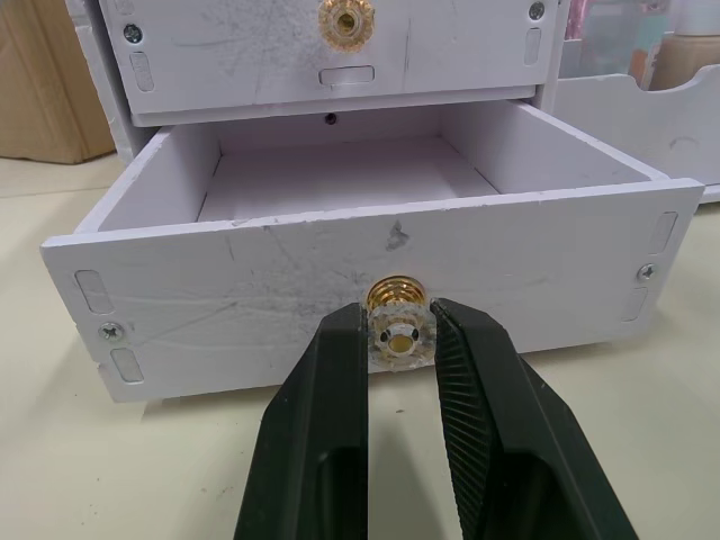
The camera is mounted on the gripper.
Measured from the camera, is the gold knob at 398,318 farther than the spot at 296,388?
Yes
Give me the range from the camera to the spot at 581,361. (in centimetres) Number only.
13.3
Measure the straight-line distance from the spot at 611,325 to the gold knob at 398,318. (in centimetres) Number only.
6.7
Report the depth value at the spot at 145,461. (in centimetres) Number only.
11.4
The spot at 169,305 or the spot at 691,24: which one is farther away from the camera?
spot at 691,24
